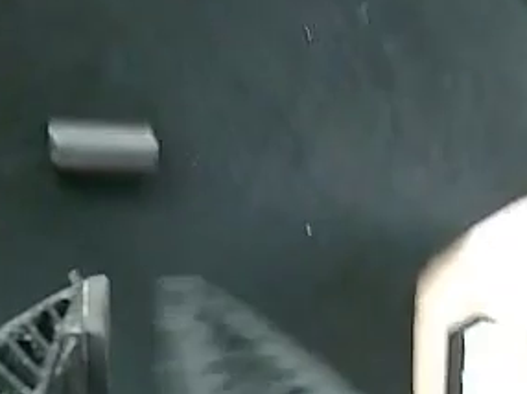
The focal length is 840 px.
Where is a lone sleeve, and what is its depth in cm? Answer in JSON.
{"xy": [104, 146], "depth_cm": 29.2}
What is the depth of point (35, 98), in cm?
29.2
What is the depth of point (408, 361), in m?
0.309
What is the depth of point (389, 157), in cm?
31.4
